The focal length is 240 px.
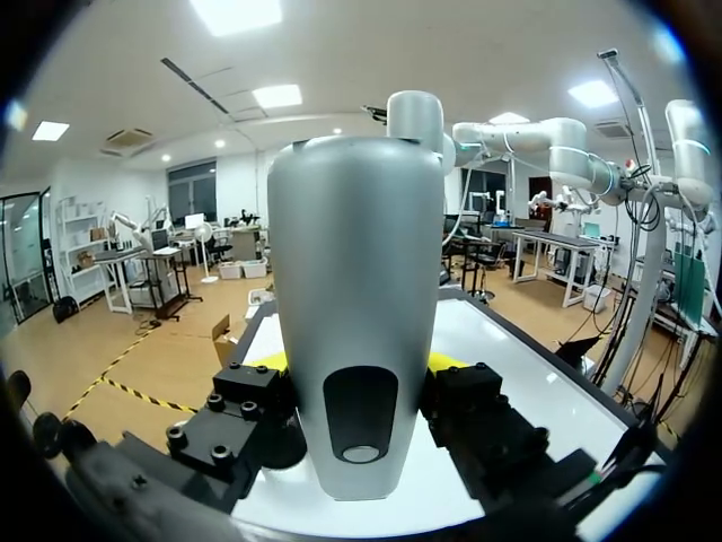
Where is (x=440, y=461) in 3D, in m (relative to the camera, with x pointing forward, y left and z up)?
(0.198, -0.095, -0.234)

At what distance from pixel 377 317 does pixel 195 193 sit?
642.0 centimetres

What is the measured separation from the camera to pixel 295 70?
1913 mm

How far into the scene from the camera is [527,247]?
5021 mm

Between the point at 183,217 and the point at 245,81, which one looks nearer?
the point at 245,81

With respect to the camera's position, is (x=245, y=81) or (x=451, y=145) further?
(x=245, y=81)

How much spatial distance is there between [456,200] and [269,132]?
4400mm

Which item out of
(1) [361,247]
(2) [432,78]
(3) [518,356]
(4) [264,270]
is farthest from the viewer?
(4) [264,270]

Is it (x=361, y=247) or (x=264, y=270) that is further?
(x=264, y=270)

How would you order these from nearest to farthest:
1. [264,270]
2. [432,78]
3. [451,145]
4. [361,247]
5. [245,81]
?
[361,247] < [451,145] < [245,81] < [432,78] < [264,270]

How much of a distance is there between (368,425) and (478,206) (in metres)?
6.011

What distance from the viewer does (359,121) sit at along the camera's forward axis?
11.757 ft

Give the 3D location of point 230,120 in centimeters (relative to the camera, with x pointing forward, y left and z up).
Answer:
(288.6, 207.2, 228.5)

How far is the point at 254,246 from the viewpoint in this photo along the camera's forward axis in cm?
378.7

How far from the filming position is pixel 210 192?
15.633 feet

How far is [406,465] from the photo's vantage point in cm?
19.9

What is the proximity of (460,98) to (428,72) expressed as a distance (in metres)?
0.862

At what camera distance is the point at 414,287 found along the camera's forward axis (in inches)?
2.71

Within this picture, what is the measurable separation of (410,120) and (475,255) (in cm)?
247.6

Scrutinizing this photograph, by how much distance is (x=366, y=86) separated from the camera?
2448mm

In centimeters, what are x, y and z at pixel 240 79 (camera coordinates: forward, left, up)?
(182.3, 134.4, 206.4)

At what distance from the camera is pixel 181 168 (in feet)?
14.628

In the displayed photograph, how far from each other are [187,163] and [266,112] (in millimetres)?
3273
